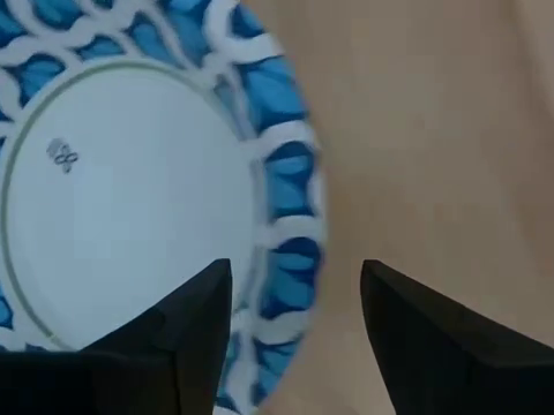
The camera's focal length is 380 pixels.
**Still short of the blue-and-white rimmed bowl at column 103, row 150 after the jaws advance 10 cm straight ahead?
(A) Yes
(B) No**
B

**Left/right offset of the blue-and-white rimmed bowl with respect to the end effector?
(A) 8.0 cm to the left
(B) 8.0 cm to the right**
A

